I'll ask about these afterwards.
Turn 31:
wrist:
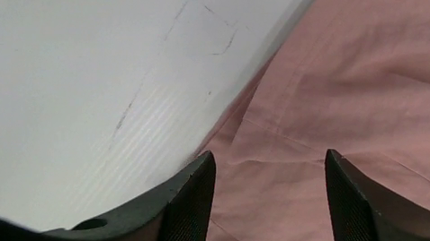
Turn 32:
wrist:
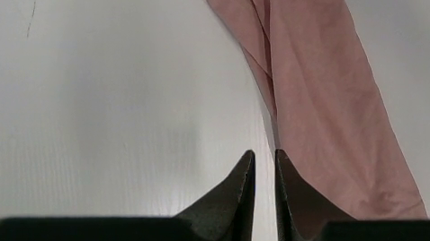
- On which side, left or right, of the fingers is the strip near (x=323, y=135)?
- right
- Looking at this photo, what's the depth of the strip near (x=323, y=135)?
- 13.6 inches
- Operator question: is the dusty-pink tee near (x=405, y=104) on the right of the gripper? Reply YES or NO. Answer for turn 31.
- YES
